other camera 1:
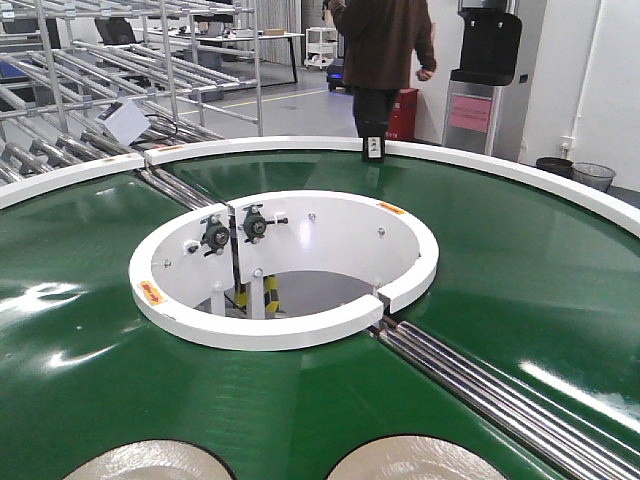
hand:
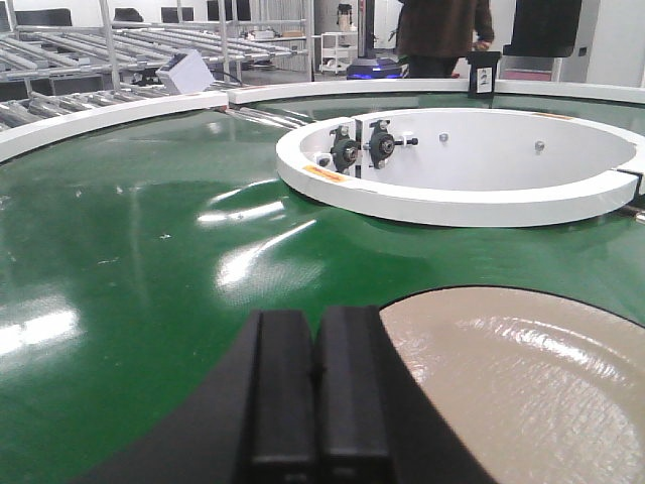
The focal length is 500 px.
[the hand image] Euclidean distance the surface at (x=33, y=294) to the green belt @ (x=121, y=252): 0.100 meters
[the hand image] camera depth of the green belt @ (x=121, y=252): 0.537 meters
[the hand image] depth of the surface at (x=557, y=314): 0.349 meters
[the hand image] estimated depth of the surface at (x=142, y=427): 0.306 meters
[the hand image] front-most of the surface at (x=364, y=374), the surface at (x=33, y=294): the surface at (x=364, y=374)
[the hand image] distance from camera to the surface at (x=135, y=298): 0.445 meters
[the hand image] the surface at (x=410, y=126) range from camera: 1.084 meters
